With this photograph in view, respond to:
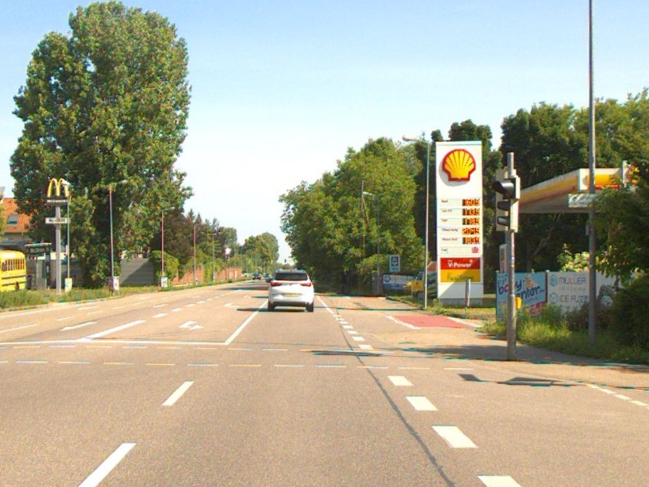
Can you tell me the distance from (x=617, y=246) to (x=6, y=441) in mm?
15744

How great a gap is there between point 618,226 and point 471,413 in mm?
11528

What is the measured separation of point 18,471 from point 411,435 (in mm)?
3896

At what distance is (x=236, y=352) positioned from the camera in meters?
22.1

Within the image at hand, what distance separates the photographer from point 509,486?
8249mm

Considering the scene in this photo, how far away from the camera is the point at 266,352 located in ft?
72.6

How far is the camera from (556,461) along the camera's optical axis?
950 centimetres

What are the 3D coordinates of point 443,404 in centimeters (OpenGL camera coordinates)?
(143, -183, -1374)

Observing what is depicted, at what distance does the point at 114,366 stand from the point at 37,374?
1.63 m

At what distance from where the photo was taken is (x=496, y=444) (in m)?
10.4

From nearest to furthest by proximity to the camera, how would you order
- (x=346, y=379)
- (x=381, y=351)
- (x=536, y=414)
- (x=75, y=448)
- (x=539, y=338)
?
1. (x=75, y=448)
2. (x=536, y=414)
3. (x=346, y=379)
4. (x=381, y=351)
5. (x=539, y=338)

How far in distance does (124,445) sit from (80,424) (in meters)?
1.55

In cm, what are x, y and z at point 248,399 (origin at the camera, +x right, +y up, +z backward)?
(-92, -180, -1385)

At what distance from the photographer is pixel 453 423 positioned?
1186cm

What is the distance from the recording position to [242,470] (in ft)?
29.2

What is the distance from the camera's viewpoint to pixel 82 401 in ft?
43.8

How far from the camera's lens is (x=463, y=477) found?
8673 mm

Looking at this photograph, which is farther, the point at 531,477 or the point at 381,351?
the point at 381,351

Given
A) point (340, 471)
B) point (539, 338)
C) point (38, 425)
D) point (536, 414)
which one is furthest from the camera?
point (539, 338)

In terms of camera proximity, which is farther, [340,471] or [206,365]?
[206,365]

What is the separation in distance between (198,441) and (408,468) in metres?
2.29

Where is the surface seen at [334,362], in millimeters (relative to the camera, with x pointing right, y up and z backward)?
(173, -1955, -19778)
